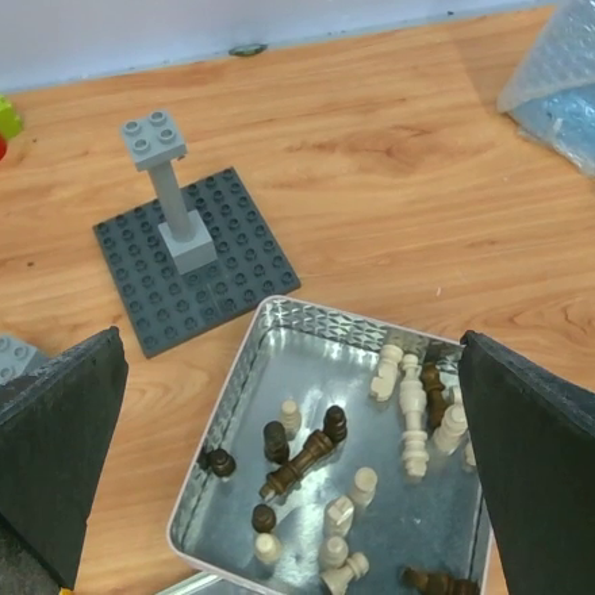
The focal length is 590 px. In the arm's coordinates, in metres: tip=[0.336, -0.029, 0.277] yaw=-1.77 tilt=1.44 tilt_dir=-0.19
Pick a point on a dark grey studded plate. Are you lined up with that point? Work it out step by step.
Dark grey studded plate: at (180, 304)
Where the gripper would land, going straight down: (322, 514)
Gap right in the image ≈ -0.103 m
Gap up in the image ≈ 0.148 m
Image right, in the arm's axes = (cos(yaw), sin(yaw)) = (cos(-1.77), sin(-1.77)) = (-0.198, -0.980)
Image up, in the arm's axes = (-sin(yaw), cos(yaw)) = (0.980, -0.198)
Move = gap right × image right + gap up × image up = -0.103 × (-0.198, -0.980) + 0.148 × (0.980, -0.198) = (0.165, 0.072) m
New position = tip + move = (0.336, -0.029) + (0.165, 0.072) = (0.501, 0.043) m
Distance to move = √(0.165² + 0.072²) = 0.180 m
Lined up (within 0.02 m)? 0.180 ≥ 0.02, so no
